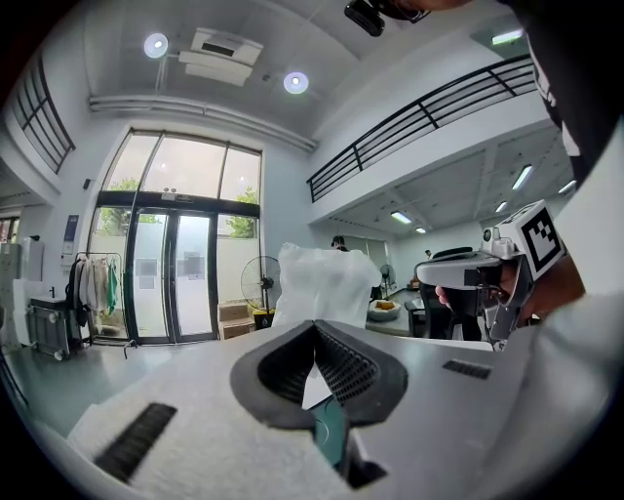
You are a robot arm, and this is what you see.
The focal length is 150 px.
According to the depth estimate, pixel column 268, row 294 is 222 centimeters from the camera.
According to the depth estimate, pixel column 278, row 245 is 314 centimeters from the camera.
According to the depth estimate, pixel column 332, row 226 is 433 centimeters from the camera.
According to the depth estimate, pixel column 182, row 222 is 224 centimeters from the camera.
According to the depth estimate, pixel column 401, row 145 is 208 centimeters from the camera.
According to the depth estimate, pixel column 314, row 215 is 362 centimeters from the camera.
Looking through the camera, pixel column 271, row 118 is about 344 centimeters away.
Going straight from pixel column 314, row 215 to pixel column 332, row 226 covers 92 centimeters.
